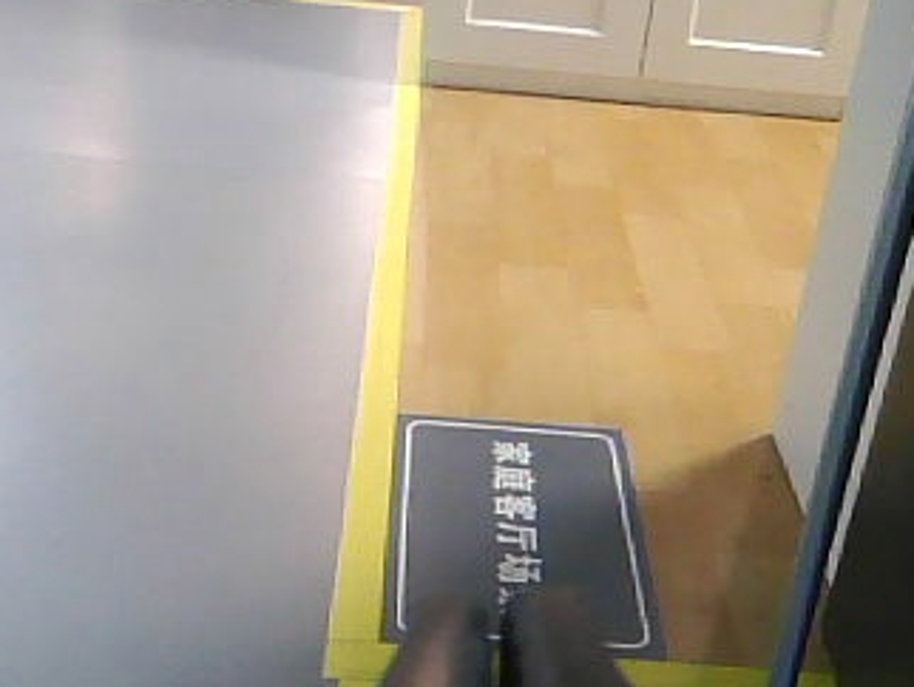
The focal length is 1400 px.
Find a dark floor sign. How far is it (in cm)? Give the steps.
Position in the image: (512, 512)
Opposite edges: (394, 526), (643, 542)
Apparent size = √((643 − 394)² + (542 − 526)²) = 250 px
Real size ≈ 30.2 cm
Distance = focal length × real size ÷ apparent size = 1400 × 30.2 ÷ 250 = 169.1 cm
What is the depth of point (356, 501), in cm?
171.9
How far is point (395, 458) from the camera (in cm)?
181.1
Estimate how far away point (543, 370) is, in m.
2.07
